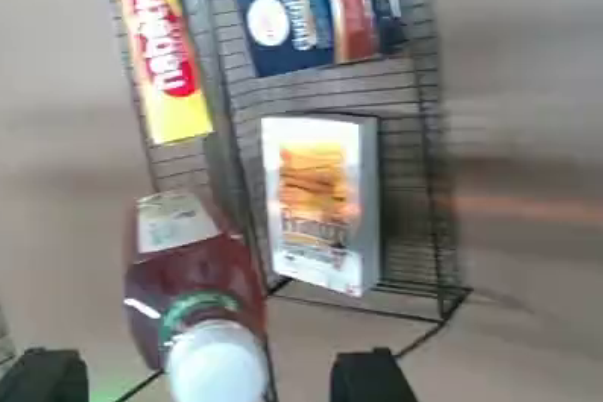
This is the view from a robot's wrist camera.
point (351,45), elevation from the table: 59 mm.
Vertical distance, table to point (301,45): 62 mm.
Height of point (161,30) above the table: 212 mm.
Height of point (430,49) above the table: 0 mm.
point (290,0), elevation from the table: 65 mm.
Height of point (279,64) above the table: 61 mm.
